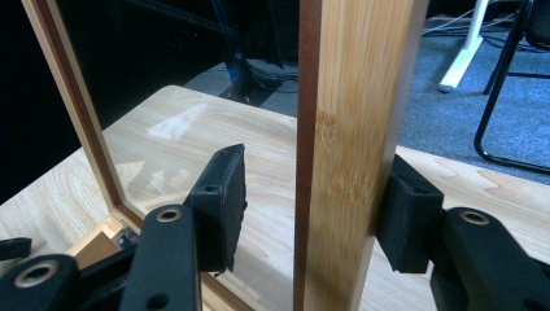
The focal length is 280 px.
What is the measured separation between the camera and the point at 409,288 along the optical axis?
22.9cm

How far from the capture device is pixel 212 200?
0.238ft

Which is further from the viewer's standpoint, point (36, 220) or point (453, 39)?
point (453, 39)

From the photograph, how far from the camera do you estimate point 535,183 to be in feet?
0.868

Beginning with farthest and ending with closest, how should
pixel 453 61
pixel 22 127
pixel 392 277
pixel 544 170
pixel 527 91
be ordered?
pixel 453 61 > pixel 527 91 > pixel 544 170 > pixel 22 127 > pixel 392 277

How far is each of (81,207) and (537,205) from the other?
0.516 metres

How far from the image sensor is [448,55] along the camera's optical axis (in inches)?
54.07

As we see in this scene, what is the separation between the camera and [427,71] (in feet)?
4.337

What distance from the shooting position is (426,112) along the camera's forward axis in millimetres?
1152

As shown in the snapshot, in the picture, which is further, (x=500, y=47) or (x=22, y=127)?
(x=500, y=47)

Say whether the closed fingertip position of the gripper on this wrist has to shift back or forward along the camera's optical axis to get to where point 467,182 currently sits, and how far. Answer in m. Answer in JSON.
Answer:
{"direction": "forward", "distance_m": 0.168}

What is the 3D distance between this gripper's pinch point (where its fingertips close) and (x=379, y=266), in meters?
0.181

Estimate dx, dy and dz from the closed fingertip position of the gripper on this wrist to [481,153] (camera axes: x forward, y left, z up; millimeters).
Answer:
(838, -695, 12)

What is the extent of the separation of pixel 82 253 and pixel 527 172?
114.8 cm

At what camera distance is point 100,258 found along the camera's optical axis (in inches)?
9.83

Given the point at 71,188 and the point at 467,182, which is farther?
the point at 71,188

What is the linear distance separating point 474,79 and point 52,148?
1576 millimetres

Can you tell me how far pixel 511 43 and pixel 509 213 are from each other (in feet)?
2.599

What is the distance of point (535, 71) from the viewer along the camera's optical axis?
1147 millimetres

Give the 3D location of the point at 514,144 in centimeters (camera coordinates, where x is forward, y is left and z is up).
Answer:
(95.6, -81.9, 3.7)

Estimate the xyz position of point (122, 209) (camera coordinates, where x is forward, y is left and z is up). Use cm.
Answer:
(25.5, 13.8, -4.9)

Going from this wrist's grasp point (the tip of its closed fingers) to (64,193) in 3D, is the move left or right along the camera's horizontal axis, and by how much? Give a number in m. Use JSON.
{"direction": "left", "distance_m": 0.317}

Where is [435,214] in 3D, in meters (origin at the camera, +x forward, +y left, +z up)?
(0.072, -0.041, -0.015)

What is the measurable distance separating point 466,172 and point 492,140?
2.966 ft

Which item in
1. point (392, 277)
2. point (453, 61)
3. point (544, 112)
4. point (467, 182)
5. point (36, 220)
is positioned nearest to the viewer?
point (392, 277)

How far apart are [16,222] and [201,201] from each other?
1.553 ft

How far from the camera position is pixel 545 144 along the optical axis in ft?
3.047
